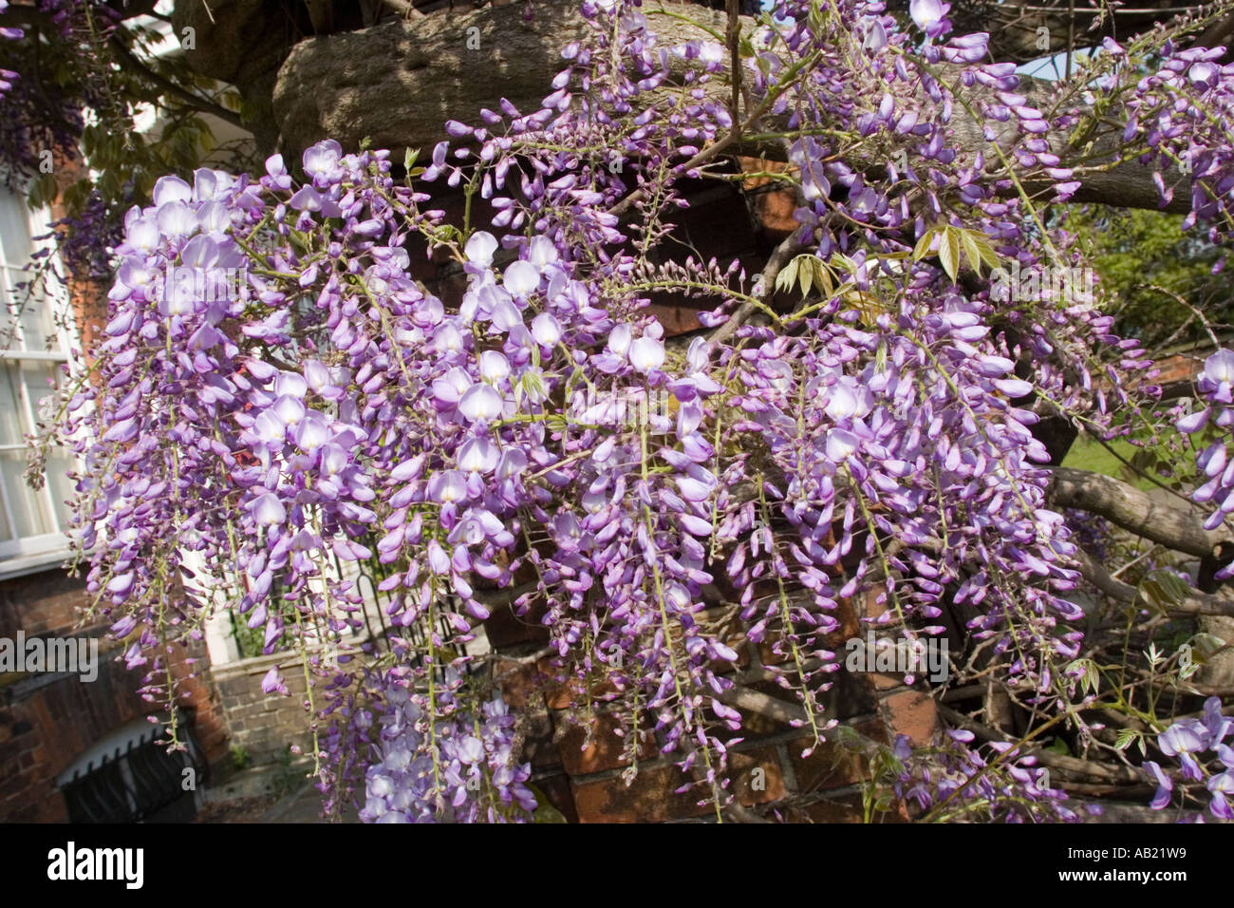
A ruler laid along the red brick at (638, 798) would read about 0.20 metres.
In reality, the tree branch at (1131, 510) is 0.06 metres wide.
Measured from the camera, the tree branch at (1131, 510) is 1.72 metres away.
